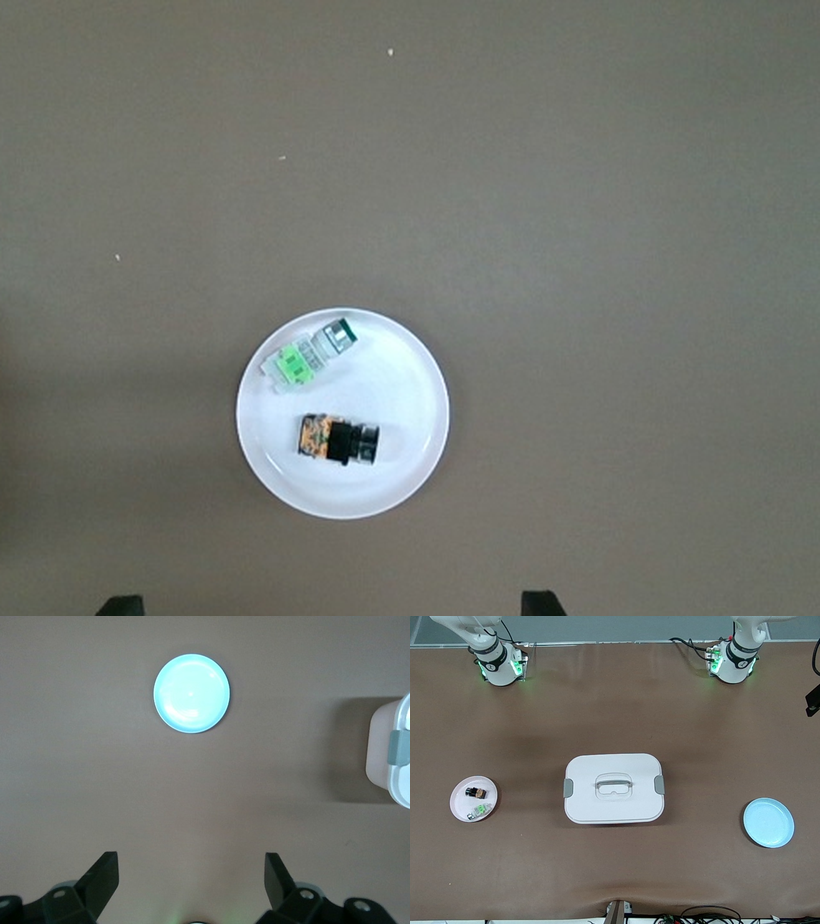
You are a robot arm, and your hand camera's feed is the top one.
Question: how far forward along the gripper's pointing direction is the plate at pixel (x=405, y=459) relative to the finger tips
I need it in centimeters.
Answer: 40.0

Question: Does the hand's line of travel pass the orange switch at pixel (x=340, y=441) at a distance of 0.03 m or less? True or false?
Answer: False.

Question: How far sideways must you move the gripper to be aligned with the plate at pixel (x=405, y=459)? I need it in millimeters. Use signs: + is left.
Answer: -41

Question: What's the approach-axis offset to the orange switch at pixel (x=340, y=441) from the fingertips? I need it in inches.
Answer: 14.9

